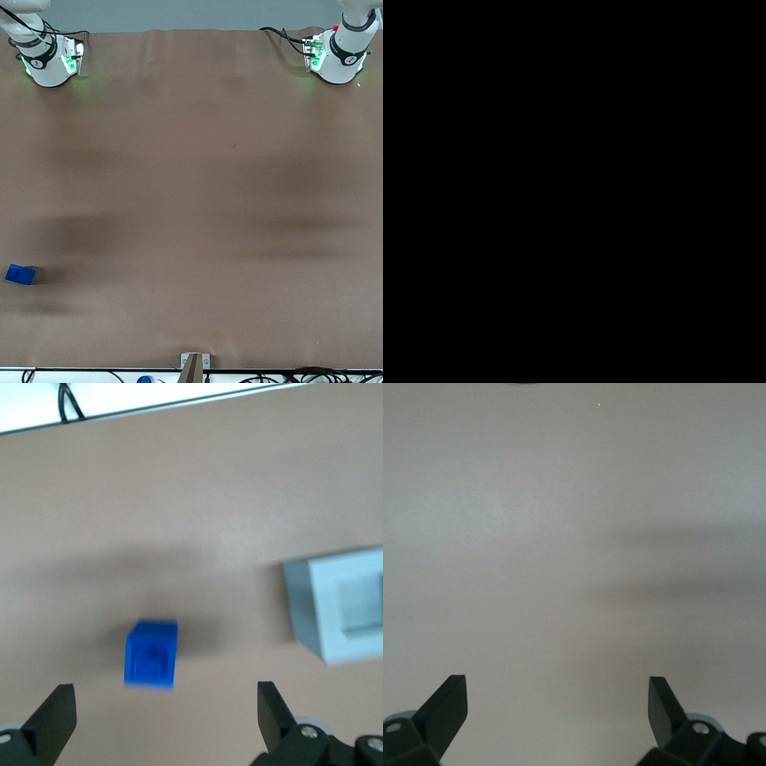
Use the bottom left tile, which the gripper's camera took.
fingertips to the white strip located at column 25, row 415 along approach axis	0.207 m
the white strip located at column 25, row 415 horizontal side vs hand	left
